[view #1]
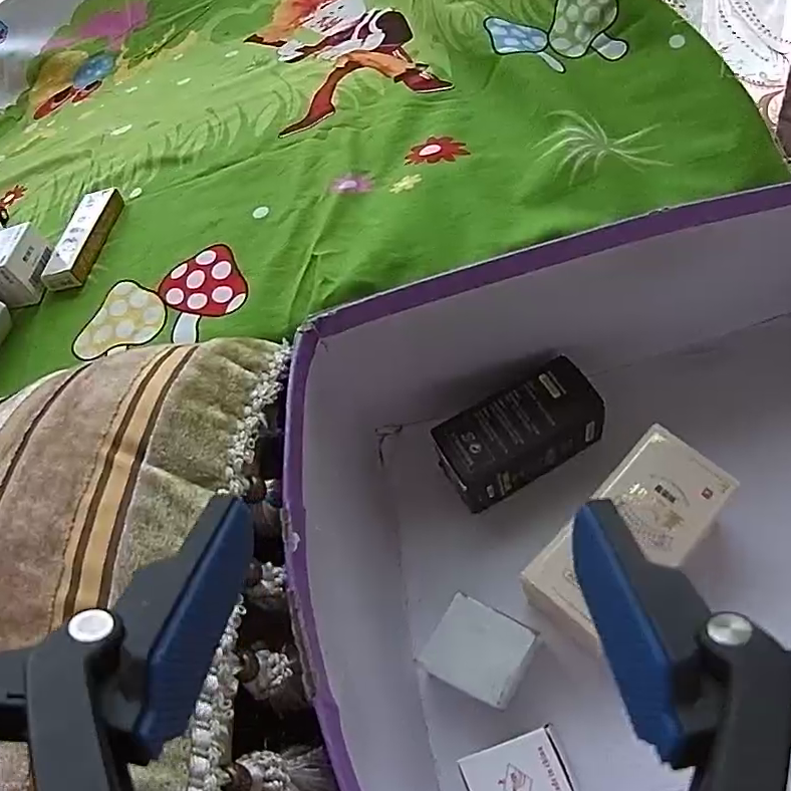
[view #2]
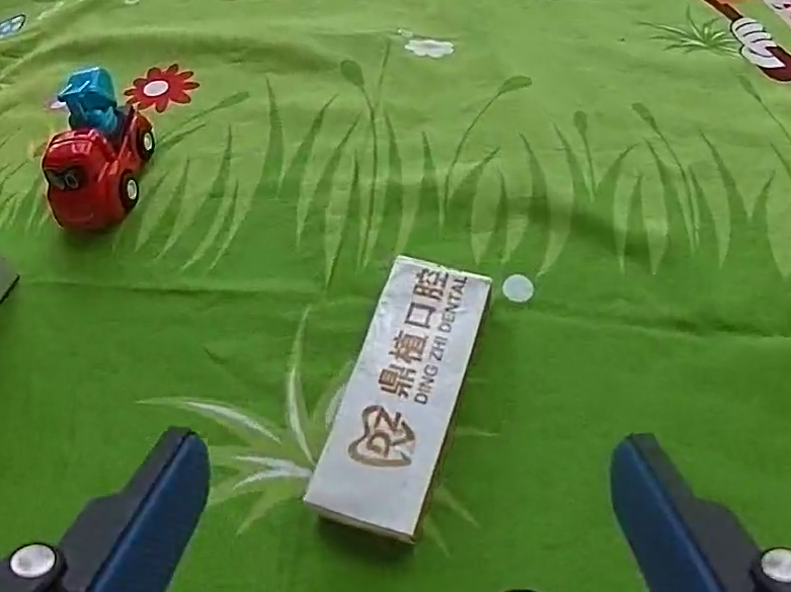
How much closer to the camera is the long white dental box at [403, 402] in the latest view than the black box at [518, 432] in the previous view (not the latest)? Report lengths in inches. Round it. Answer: 5
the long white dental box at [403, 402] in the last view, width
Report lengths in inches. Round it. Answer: 1
